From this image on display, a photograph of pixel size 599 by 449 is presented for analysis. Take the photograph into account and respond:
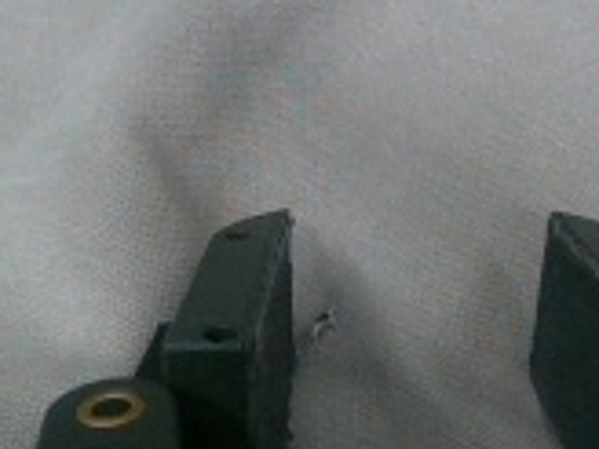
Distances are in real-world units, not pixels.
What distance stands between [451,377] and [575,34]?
0.199 ft

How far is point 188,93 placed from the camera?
0.116 meters

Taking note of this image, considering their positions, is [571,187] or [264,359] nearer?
[264,359]

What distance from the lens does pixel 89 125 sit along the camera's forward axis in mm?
112

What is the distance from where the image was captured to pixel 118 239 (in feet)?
0.331

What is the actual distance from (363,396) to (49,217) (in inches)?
1.81

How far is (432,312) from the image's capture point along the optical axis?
9.6 cm

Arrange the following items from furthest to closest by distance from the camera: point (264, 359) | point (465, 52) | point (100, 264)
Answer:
point (465, 52) > point (100, 264) > point (264, 359)

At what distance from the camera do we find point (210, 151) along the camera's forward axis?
0.112 meters

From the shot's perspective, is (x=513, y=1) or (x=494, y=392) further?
(x=513, y=1)

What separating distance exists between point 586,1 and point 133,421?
3.89 inches

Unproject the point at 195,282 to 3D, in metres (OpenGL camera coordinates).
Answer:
(-0.011, -0.006, -0.083)

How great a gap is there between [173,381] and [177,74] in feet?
0.191

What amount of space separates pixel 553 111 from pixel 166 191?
0.182 ft

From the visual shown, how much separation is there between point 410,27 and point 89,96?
50mm

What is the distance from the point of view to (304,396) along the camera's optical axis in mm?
93

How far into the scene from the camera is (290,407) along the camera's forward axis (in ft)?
0.299

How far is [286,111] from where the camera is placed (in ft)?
0.381

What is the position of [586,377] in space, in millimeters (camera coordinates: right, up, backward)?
(30, -16, -80)

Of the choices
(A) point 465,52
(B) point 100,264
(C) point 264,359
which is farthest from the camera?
(A) point 465,52

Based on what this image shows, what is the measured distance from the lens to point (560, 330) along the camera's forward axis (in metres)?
0.087

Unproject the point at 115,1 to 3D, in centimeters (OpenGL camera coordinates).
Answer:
(-3.0, 3.7, -13.4)

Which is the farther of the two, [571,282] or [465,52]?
[465,52]
